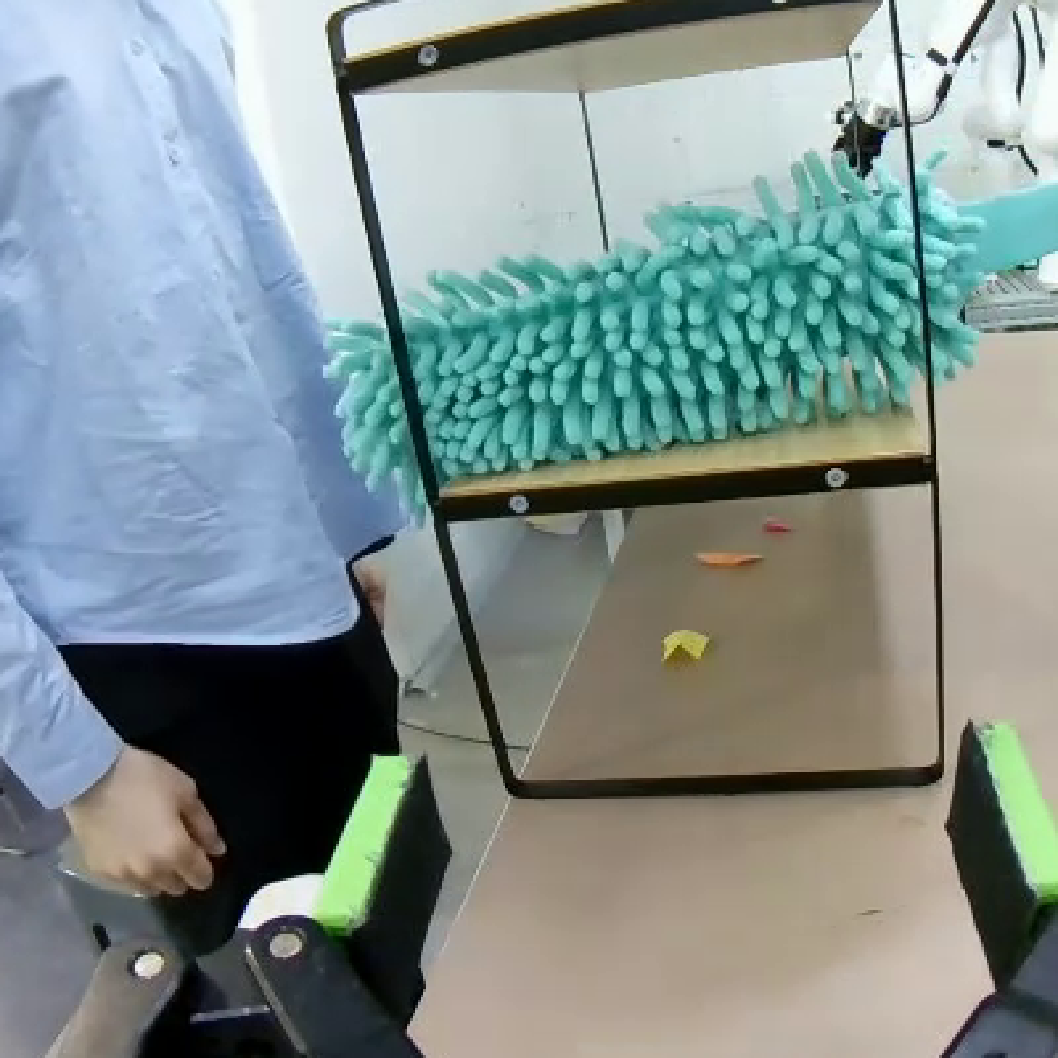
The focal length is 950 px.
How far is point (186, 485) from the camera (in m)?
0.563
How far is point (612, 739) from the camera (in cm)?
47.9
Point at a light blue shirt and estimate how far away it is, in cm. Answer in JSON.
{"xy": [14, 302], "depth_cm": 46.6}
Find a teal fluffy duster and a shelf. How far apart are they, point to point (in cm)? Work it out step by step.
Teal fluffy duster: pixel (673, 345), depth ≈ 35.3 cm
Shelf: pixel (646, 461), depth ≈ 38.3 cm
Offset across the image ≈ 4.3 cm
Depth offset = 38.3 - 35.3 = 3.0 cm
Distance = √(offset across the image² + depth offset²) = √(4.3² + 3.0²) = 5.2 cm
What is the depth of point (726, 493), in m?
0.369
